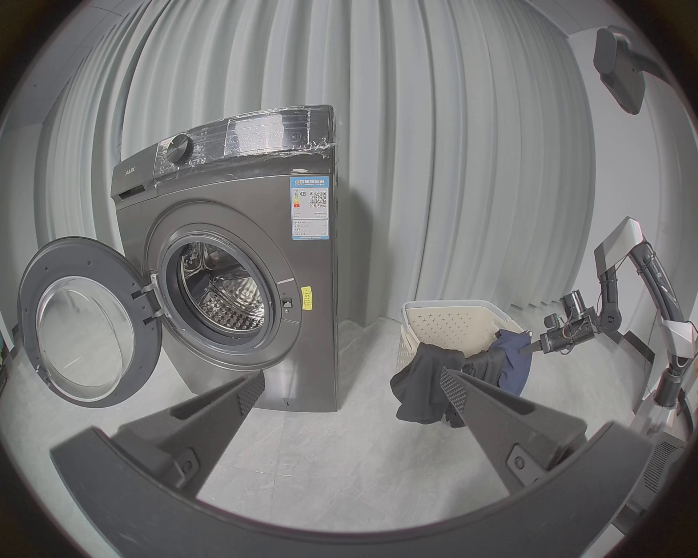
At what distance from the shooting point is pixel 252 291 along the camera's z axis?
694 millimetres

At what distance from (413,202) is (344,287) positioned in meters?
0.552

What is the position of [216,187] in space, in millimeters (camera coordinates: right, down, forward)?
(-242, -167, 282)

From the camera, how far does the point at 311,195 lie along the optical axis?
11.84 inches

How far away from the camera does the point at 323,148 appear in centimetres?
26.1

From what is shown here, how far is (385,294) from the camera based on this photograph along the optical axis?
42.52 inches

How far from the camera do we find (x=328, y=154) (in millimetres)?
271

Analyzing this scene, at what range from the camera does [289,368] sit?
1.524 feet

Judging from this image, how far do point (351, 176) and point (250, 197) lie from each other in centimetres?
63.8

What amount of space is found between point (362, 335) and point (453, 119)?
3.900 feet

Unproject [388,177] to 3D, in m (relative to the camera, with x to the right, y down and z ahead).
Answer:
(0.184, -0.467, 0.803)

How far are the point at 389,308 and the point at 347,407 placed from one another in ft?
2.041

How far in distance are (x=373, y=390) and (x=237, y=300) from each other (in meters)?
0.638

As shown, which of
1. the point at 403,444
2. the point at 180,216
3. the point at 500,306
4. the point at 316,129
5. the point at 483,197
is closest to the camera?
the point at 316,129

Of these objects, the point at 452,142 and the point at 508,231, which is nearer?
the point at 452,142

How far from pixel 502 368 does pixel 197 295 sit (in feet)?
3.278

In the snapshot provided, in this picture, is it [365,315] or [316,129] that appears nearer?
[316,129]

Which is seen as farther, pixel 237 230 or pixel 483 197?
pixel 483 197

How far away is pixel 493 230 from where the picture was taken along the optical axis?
0.925 m

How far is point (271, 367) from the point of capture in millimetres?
462

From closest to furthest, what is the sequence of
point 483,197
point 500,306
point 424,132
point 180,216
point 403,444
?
point 180,216, point 403,444, point 424,132, point 483,197, point 500,306

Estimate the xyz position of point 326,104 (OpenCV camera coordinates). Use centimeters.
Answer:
(-3.8, -29.1, 24.5)

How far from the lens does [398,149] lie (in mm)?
774
